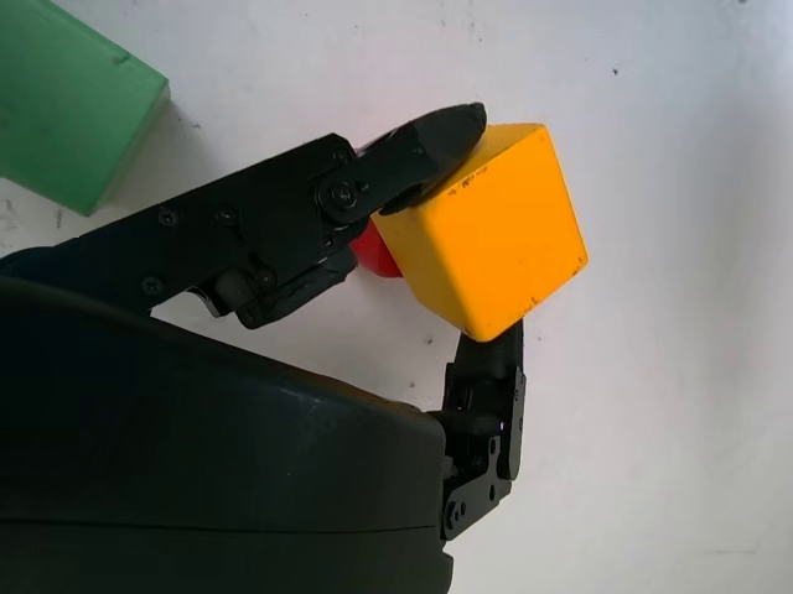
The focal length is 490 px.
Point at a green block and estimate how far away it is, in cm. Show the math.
Pixel: (68, 104)
Endpoints: (9, 179), (95, 30)
Apparent size = √((95 − 9)² + (179 − 30)²) = 172 px
Real size ≈ 4.7 cm
Distance from the camera = focal length × real size / apparent size = 490 × 4.7 / 172 = 13.4 cm
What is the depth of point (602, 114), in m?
0.259
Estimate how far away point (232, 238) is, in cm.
8.0
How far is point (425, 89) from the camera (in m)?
0.217
